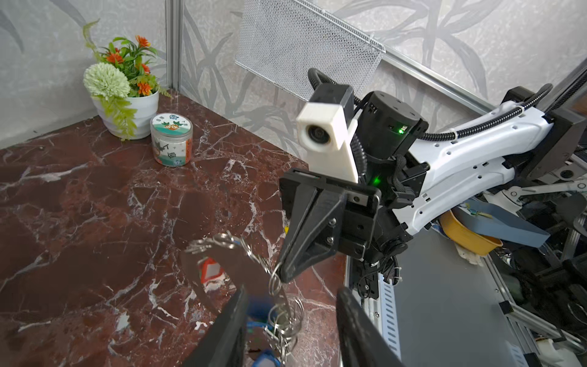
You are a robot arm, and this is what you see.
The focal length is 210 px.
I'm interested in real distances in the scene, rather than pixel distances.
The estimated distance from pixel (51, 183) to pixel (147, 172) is 14.5 centimetres.
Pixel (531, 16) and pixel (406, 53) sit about 24.6 centimetres from each other.
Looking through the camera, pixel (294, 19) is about 55.5 centimetres away.
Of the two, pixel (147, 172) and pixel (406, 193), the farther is pixel (147, 172).
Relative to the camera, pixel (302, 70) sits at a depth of 61.4 centimetres.
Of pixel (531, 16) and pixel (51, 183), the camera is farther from pixel (531, 16).
